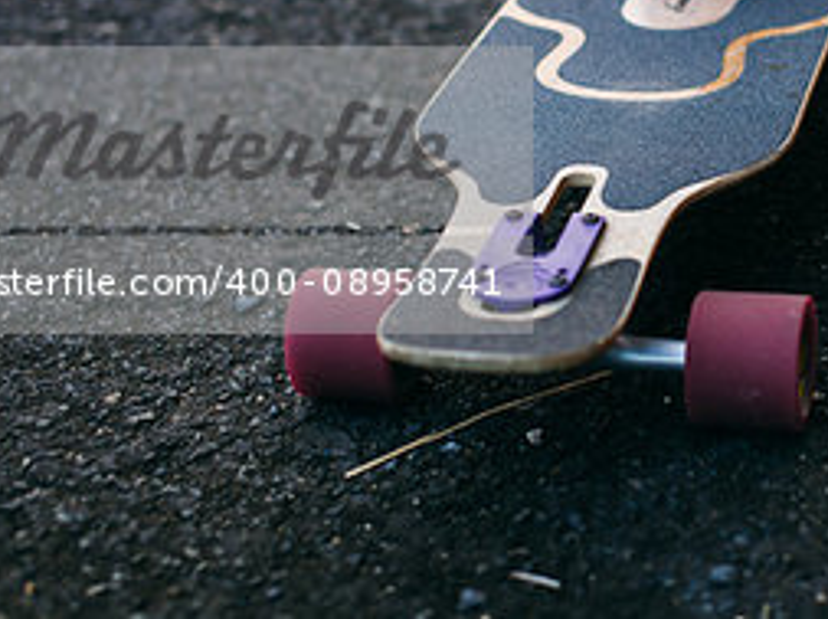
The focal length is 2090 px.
How far back from the lens is the skateboard deck? Answer: Roughly 128.7 centimetres
How far back from the lens is the skateboard truck? Answer: Roughly 115.1 centimetres
How far back from the lens is the pink skateboard wheel at (751, 361)? Answer: Roughly 112.5 centimetres
